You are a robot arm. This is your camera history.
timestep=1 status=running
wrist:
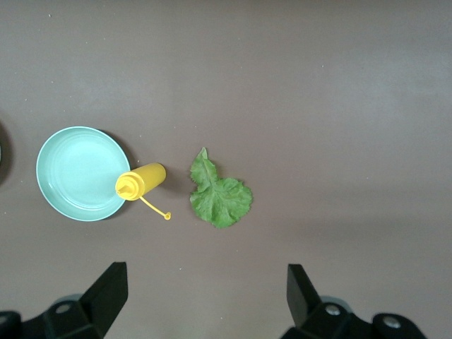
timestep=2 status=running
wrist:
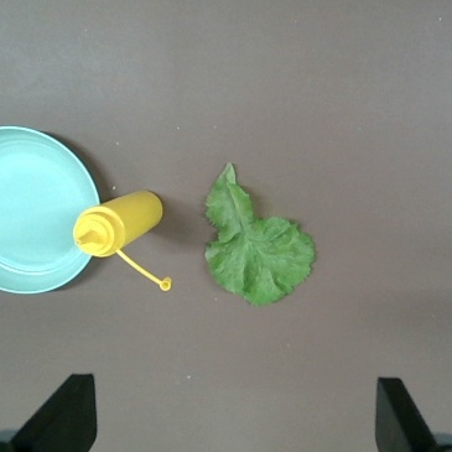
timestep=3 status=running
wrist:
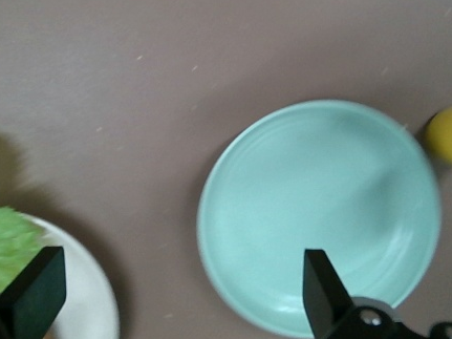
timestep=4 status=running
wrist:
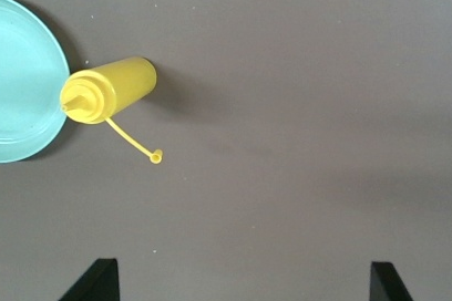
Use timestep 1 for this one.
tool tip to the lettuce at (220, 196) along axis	407 mm
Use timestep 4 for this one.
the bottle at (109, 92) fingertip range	261 mm
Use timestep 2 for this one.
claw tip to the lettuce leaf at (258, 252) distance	408 mm
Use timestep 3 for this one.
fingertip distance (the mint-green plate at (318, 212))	215 mm
